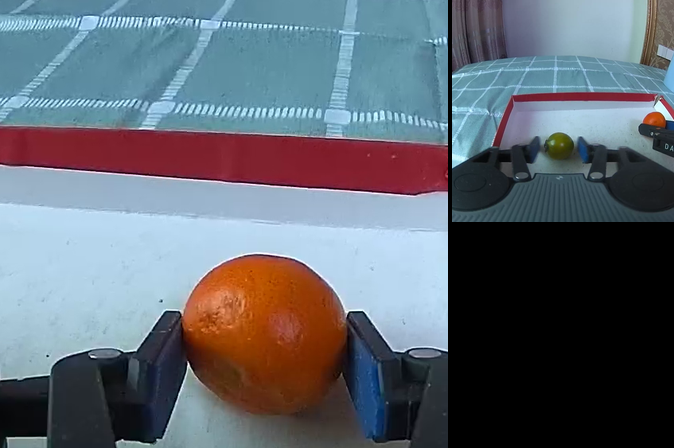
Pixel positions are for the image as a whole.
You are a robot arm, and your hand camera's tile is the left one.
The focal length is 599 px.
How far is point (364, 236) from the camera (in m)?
0.214
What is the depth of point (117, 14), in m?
0.418
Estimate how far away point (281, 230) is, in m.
0.218
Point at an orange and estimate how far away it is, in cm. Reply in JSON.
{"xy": [264, 334], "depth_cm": 11.8}
